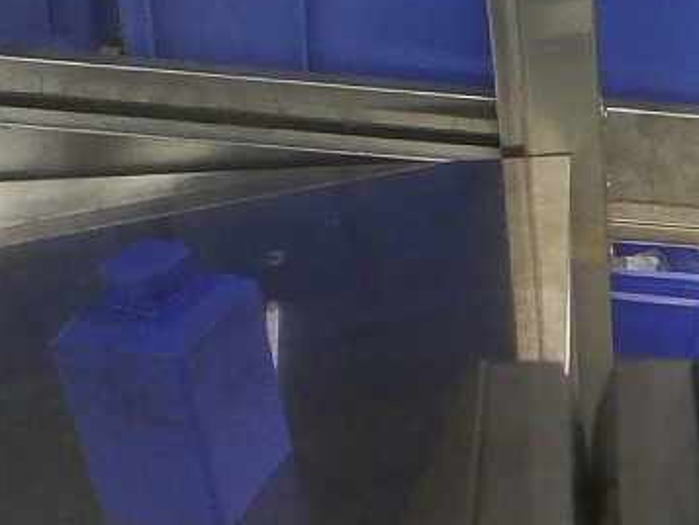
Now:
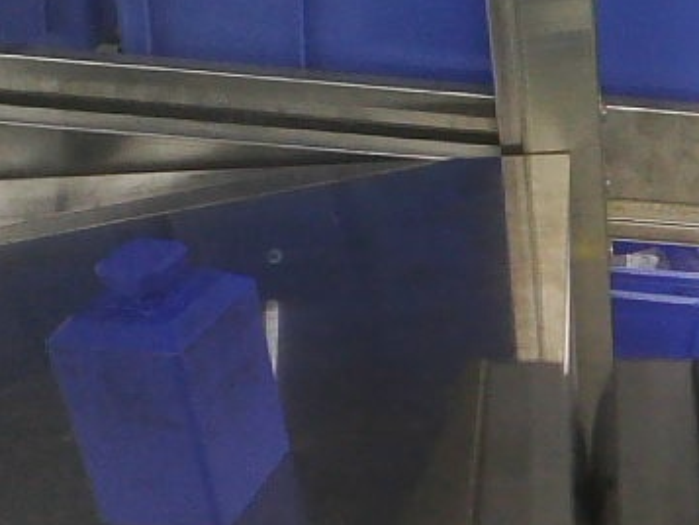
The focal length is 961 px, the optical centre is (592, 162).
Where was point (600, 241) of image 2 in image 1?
[600, 243]
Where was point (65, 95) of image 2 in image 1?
[67, 96]
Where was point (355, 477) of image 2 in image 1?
[356, 477]
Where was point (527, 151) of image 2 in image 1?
[528, 153]
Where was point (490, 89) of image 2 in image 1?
[491, 90]
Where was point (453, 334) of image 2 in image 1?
[454, 335]
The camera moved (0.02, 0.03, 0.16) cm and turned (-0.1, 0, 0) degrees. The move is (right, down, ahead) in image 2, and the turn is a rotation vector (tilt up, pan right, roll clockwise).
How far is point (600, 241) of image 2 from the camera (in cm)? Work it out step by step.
Match in image 1: (600, 243)
Lens distortion: small
Corrected for the turn = (600, 243) rotated by (0.1, 0, 0) degrees = (600, 241)
Disparity in x = 600 - 600 = 0 px, too small to triangulate
Depth ≈ 59.2 cm
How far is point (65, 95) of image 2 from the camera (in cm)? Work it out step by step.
Match in image 1: (67, 96)
Lens distortion: small
Corrected for the turn = (67, 96) rotated by (0.1, 0, 0) degrees = (67, 94)
Disparity in x = 67 - 65 = 2 px, too small to triangulate
Depth ≈ 62.4 cm
